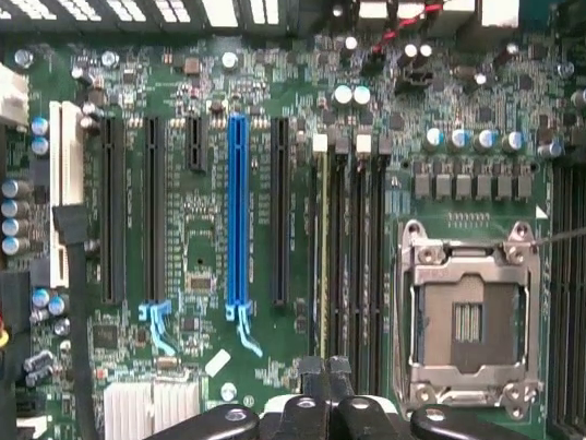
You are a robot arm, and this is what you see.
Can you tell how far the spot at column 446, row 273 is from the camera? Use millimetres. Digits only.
210

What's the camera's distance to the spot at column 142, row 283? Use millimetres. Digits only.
214

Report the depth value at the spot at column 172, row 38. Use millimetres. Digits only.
216

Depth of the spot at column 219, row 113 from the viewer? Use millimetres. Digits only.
215

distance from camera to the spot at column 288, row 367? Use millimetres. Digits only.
215

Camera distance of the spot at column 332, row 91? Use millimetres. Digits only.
216

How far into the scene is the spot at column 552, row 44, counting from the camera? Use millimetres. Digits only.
218

